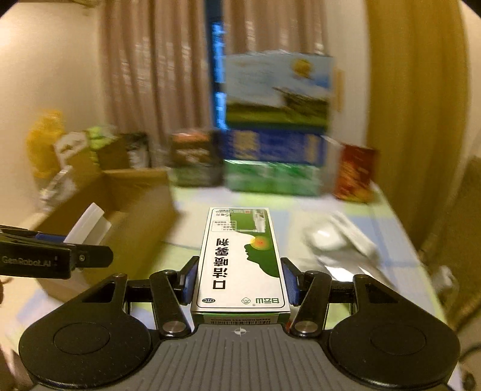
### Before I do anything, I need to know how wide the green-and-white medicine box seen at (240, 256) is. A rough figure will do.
The green-and-white medicine box seen at (240, 256) measures 5 centimetres across.

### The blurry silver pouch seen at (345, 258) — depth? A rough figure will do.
The blurry silver pouch seen at (345, 258) appears at a camera distance of 34 centimetres.

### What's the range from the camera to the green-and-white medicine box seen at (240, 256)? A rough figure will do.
Seen from the camera, the green-and-white medicine box seen at (240, 256) lies at a depth of 13 centimetres.

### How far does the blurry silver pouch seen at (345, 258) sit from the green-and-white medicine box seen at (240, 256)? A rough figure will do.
The real-world distance between the green-and-white medicine box seen at (240, 256) and the blurry silver pouch seen at (345, 258) is approximately 28 centimetres.

